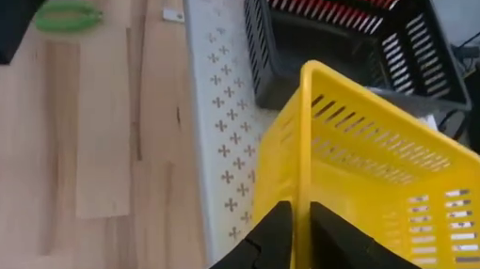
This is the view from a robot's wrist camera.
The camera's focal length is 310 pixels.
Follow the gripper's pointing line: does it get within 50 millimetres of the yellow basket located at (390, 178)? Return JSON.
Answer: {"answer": false}
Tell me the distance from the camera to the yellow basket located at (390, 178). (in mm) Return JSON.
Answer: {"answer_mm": 211}
